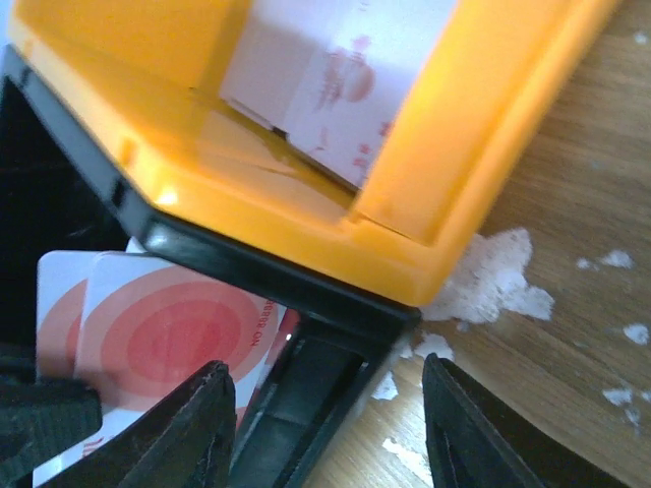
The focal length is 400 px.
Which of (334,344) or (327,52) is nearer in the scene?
(334,344)

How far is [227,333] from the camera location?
116mm

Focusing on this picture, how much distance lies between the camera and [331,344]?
0.324 feet

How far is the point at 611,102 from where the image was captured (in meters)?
0.10

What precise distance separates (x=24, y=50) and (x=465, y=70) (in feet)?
0.48

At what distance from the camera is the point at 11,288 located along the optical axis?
0.587ft

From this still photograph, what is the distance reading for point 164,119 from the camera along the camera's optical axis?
10.6 cm

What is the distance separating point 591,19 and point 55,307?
14.4 centimetres

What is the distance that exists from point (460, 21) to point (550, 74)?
0.02 m

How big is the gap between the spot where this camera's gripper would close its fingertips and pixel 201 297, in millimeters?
41

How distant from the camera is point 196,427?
0.06 meters

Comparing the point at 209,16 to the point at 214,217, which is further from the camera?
the point at 209,16

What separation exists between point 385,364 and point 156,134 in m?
0.08

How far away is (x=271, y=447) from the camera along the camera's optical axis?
11.2cm

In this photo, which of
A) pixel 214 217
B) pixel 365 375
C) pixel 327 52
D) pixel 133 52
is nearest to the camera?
pixel 214 217

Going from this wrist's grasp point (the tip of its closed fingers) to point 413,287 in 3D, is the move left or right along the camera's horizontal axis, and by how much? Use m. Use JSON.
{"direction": "right", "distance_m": 0.020}

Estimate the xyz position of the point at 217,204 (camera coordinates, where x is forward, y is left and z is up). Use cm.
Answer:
(8.0, 2.2, 0.8)

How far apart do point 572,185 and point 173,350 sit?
0.12 meters

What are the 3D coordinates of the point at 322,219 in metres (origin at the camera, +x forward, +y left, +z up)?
(0.087, 0.001, 0.006)

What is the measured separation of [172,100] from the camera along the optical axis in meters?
0.14

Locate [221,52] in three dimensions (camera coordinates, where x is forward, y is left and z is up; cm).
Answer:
(19.3, 5.2, 9.4)

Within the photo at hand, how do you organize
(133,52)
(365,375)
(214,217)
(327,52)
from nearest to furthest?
(214,217), (365,375), (327,52), (133,52)

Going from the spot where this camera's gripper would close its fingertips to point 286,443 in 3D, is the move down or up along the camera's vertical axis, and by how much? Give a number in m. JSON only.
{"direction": "down", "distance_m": 0.023}

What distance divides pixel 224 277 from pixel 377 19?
10.0cm

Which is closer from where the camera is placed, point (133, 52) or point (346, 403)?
point (346, 403)

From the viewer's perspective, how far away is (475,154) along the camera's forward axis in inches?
3.44

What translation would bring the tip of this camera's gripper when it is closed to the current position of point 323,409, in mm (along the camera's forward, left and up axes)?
(12, 1, -12)
